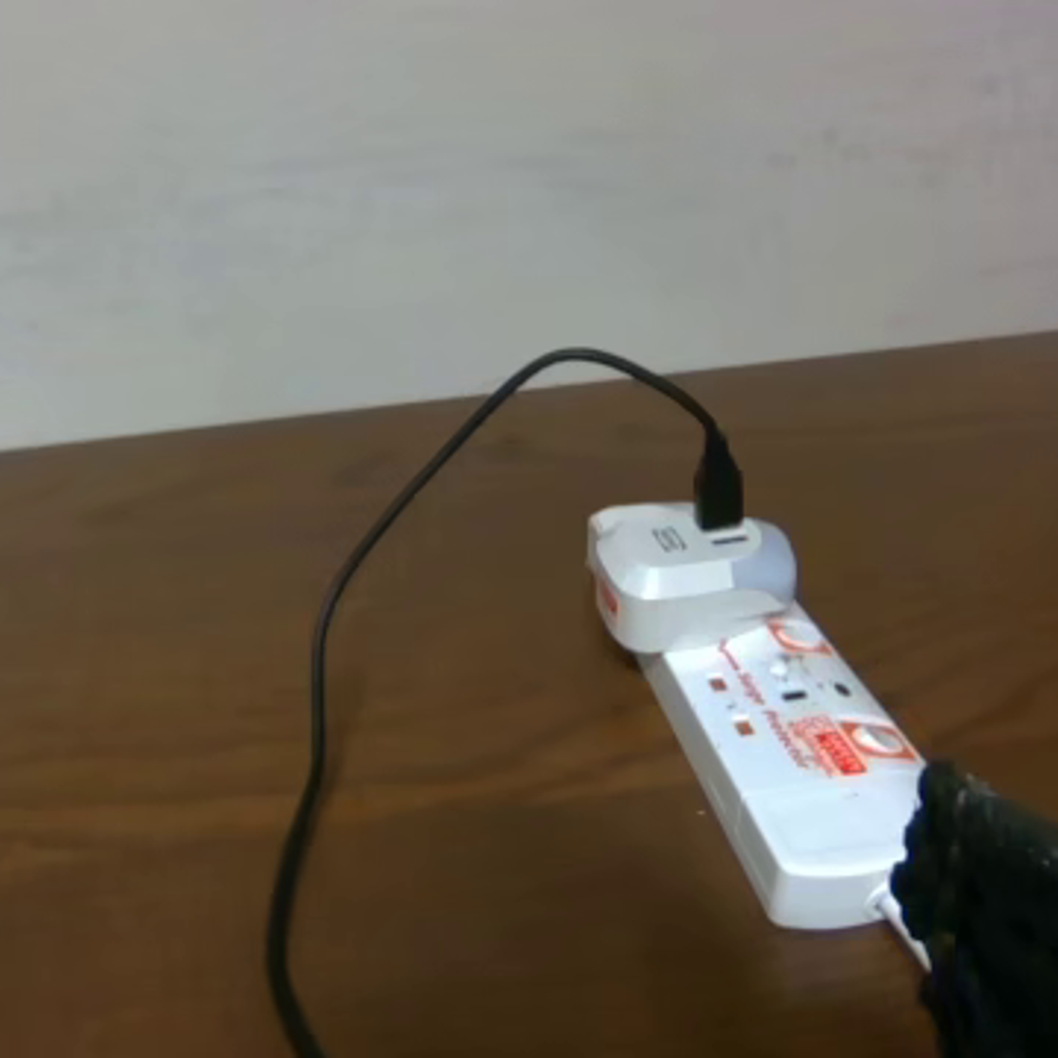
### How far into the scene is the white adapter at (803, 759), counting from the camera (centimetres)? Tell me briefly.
From the viewpoint of this photo, the white adapter at (803, 759) is 29.1 centimetres away.

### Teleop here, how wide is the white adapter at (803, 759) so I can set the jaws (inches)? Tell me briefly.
A grasp on the white adapter at (803, 759) requires a jaw opening of about 2.5 inches.

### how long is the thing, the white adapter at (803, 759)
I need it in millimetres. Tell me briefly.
End to end, the white adapter at (803, 759) spans about 155 millimetres.

